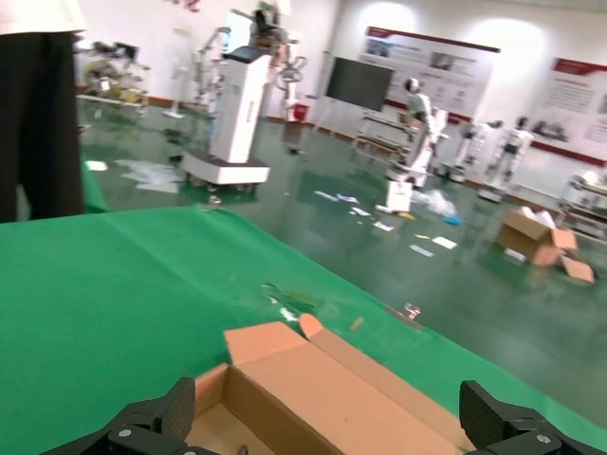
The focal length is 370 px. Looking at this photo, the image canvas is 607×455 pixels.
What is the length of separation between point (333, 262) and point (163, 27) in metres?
4.813

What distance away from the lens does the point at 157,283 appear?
575 millimetres

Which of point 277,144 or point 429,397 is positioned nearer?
point 429,397

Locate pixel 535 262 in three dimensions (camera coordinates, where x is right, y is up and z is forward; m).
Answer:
(2.188, -0.306, 3.508)

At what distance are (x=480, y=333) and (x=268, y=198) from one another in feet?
6.580

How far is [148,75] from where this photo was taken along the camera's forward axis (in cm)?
549.0

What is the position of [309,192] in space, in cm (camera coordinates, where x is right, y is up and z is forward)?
(4.2, 38.0, 381.6)

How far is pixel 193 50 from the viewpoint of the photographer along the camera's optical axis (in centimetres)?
571.0

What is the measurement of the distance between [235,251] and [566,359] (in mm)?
2371

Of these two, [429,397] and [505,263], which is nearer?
[429,397]

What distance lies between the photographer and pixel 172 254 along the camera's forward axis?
26.27 inches

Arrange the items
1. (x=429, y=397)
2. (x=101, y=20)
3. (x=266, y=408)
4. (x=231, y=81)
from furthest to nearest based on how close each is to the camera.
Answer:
(x=101, y=20), (x=231, y=81), (x=429, y=397), (x=266, y=408)

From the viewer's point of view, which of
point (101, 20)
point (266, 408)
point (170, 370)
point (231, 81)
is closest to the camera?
point (266, 408)

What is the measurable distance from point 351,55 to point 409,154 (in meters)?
2.646

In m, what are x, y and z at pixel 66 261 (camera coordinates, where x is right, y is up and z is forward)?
(-0.364, -0.048, 0.562)

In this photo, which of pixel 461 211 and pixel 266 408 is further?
pixel 461 211

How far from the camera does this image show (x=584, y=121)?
526.1 centimetres

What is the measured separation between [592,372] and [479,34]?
17.737 ft

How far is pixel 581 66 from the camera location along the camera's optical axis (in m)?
5.229

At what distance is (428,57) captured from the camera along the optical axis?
240.16 inches

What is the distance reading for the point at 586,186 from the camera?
183.95 inches

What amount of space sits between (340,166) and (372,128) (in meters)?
1.647

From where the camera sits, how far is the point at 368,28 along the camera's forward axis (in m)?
6.538
